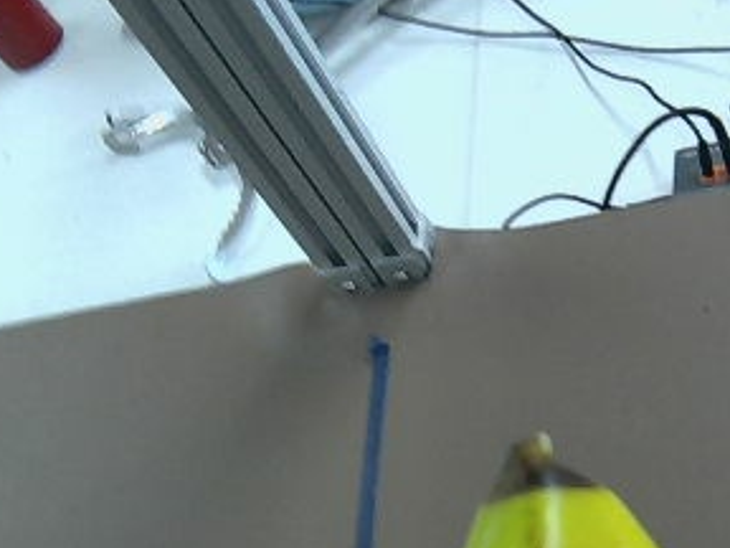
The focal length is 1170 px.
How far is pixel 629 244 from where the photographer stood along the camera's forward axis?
0.638 m

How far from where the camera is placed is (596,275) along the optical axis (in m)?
0.635

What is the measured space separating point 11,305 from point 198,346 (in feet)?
1.050

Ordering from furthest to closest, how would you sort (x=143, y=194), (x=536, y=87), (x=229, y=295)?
(x=143, y=194)
(x=536, y=87)
(x=229, y=295)

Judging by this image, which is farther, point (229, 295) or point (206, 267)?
point (206, 267)

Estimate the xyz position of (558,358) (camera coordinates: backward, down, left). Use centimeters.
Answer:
(-61.6, 4.5, -10.3)

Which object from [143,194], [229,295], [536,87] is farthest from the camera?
[143,194]

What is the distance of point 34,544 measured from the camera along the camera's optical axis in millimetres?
700

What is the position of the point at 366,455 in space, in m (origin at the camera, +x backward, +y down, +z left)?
(-0.634, 0.098, 0.000)

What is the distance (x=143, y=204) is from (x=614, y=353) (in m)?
0.513

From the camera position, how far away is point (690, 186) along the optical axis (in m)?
0.733

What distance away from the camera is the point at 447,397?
0.633 m

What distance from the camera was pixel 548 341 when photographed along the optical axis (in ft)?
2.050

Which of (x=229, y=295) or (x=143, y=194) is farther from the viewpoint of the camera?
(x=143, y=194)

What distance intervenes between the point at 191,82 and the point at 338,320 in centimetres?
18.1

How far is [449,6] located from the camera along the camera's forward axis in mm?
981

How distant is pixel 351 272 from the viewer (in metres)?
0.683

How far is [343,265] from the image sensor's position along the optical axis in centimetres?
67.7

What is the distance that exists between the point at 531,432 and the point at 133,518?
9.38 inches

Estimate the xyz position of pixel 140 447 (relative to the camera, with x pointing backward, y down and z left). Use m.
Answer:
(-0.707, 0.103, 0.131)

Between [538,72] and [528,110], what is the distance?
0.037m
